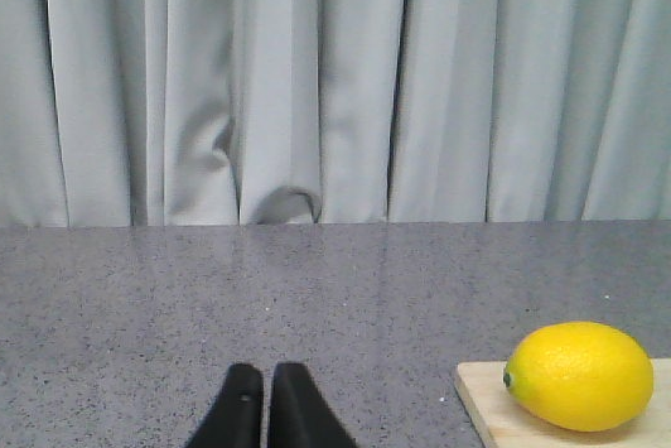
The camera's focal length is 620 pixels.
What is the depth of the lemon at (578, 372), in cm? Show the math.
Actual size ≈ 6.4 cm
Opposite edges: (578, 322), (578, 430)
Apparent size = 430 − 322 = 108 px
Distance from the camera = focal length × actual size / apparent size = 620 × 6.4 / 108 = 36.7 cm
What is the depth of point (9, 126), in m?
0.68
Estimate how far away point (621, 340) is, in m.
0.38
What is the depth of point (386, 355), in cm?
49.8
